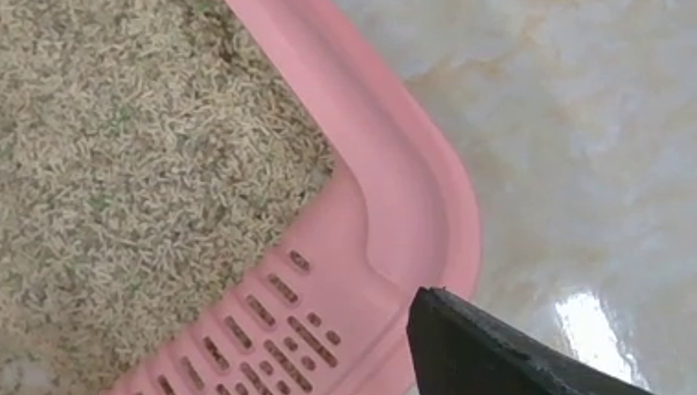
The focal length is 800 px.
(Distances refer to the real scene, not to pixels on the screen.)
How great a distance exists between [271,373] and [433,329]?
172 millimetres

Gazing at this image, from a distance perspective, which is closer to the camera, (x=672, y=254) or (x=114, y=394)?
(x=114, y=394)

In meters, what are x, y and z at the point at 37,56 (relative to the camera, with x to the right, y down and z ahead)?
(-0.176, -0.080, 0.426)

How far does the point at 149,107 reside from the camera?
411 mm

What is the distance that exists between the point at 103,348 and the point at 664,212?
0.894ft

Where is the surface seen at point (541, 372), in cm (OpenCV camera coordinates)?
(2.5, 2.3, 11.2)

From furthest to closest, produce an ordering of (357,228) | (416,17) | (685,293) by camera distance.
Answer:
(416,17), (685,293), (357,228)

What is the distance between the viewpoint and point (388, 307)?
0.291 meters

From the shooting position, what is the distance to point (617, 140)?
391 mm

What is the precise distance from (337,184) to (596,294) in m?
0.135

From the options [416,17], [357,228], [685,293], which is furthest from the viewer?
[416,17]

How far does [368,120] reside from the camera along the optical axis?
29.2 cm

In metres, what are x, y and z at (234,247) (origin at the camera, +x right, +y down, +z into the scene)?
(-0.059, 0.025, 0.401)

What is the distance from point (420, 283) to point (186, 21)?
0.688ft

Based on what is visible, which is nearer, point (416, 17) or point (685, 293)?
point (685, 293)

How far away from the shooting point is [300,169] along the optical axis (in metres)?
0.399

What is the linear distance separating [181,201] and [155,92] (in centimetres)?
6.1

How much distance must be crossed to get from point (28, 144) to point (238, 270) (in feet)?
0.459

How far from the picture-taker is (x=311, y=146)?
400mm

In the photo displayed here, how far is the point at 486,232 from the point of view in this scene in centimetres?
39.0

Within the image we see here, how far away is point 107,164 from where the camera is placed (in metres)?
0.407

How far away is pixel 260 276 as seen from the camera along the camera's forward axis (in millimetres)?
315
